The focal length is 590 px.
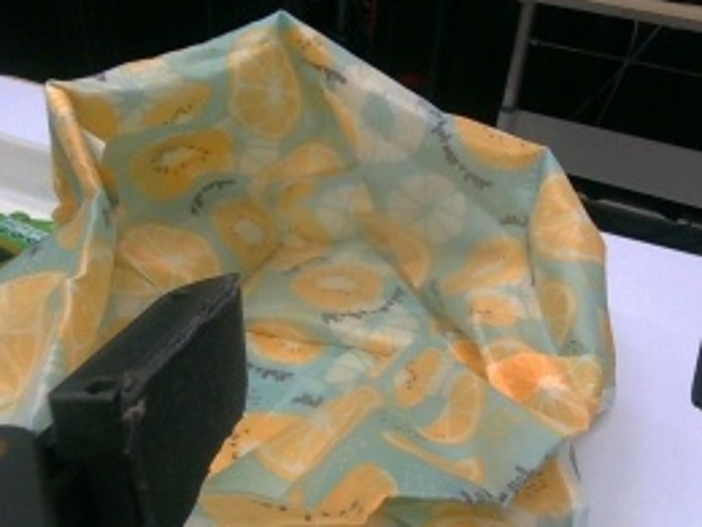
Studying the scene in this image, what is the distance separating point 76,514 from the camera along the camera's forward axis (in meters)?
0.066

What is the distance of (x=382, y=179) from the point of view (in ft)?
0.944

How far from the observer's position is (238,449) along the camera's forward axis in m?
0.219

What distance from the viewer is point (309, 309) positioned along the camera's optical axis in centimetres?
29.6

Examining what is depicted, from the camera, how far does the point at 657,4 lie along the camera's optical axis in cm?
102.2

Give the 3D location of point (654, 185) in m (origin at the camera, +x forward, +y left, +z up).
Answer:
(1.647, -0.893, 0.231)

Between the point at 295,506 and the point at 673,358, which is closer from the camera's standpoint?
the point at 295,506

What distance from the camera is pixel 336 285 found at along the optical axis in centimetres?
31.0

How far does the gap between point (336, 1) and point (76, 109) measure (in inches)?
81.68

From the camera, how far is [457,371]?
210 millimetres

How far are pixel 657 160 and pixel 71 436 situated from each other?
182.7 cm

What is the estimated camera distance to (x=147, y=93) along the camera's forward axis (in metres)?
0.229

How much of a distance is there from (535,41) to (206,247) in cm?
163.1

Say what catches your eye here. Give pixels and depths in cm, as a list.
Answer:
- cloth bag (382, 295): 30.2 cm

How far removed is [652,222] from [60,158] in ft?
6.902

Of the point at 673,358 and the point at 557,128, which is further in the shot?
the point at 557,128

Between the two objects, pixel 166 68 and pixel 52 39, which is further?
pixel 52 39

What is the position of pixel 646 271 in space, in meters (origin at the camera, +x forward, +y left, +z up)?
(0.382, -0.202, -0.005)
